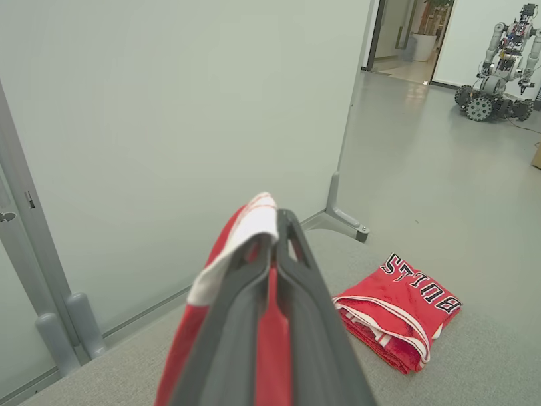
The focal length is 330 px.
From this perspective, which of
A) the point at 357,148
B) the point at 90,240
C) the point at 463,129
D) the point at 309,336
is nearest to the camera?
the point at 309,336

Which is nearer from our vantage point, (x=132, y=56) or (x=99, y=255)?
(x=132, y=56)

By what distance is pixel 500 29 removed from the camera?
2855 millimetres

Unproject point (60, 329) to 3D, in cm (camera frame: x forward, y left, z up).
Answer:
(67.2, 45.1, -27.1)

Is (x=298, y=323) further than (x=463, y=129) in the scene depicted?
No

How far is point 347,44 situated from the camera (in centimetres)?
98.7

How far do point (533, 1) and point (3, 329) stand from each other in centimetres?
443.8

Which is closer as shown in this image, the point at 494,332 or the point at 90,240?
the point at 494,332

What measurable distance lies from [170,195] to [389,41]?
483.1cm

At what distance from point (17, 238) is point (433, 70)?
443.6 cm

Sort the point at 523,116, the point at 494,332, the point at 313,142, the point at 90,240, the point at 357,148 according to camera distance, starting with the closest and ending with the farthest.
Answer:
1. the point at 494,332
2. the point at 90,240
3. the point at 313,142
4. the point at 357,148
5. the point at 523,116

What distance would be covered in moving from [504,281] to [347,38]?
1060 mm

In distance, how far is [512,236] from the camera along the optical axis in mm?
1471

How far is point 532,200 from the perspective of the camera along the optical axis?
5.746 ft

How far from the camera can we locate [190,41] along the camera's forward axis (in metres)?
0.64

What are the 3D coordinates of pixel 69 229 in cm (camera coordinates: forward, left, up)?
(62.3, 39.7, -5.3)

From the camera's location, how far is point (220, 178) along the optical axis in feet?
2.81

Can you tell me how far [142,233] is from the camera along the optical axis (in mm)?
753

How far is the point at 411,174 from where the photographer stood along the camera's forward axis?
1.99 metres

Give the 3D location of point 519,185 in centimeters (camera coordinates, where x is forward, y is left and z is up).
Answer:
(189.7, -145.9, 10.4)

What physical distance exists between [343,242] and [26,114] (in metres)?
0.64

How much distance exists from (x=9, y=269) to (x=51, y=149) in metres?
0.23

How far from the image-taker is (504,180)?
1954 millimetres
